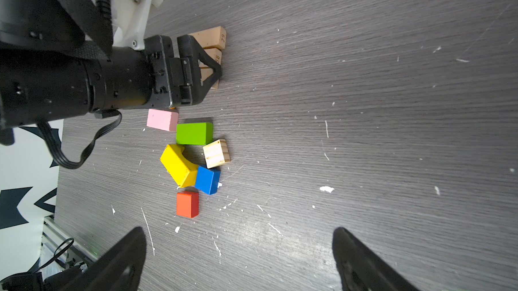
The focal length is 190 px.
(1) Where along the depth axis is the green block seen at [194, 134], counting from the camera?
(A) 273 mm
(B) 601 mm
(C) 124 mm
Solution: A
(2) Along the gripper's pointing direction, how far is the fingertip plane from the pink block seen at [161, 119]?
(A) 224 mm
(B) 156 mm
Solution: A
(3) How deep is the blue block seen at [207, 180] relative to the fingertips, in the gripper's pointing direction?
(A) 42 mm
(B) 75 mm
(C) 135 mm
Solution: C
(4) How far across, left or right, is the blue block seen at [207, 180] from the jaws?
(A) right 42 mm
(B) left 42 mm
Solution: B
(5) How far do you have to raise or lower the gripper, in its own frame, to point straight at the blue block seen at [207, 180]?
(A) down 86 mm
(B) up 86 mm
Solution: A
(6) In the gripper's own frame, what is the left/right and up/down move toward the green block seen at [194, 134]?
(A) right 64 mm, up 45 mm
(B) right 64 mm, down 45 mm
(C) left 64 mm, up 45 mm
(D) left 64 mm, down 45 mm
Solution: D
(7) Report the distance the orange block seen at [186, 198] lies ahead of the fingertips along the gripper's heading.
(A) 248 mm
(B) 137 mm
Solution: B
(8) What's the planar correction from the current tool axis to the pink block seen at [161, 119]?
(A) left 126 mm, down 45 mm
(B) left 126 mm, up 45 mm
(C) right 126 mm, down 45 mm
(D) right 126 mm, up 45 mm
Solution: A
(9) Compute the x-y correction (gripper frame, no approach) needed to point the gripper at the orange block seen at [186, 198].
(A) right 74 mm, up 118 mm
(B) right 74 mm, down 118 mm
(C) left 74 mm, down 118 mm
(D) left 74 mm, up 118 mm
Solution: C
